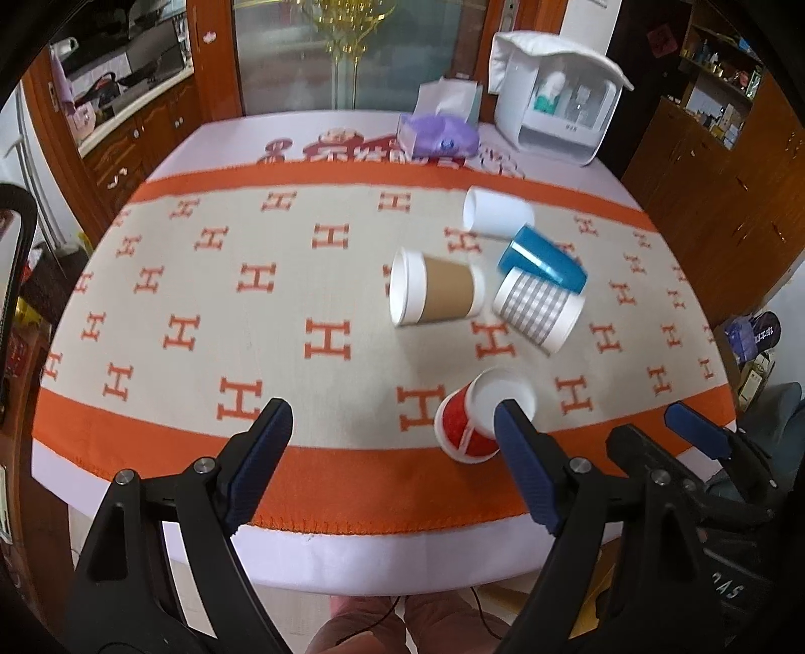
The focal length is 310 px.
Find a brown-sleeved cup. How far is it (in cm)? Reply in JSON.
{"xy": [428, 289], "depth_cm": 28.7}
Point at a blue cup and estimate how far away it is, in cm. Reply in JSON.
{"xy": [529, 253], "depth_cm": 33.6}
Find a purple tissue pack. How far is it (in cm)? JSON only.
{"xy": [428, 135], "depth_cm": 49.7}
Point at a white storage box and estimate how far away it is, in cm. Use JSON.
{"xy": [560, 89], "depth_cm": 47.8}
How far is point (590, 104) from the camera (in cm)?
49.0
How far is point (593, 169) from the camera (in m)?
0.654
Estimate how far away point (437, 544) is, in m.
0.215
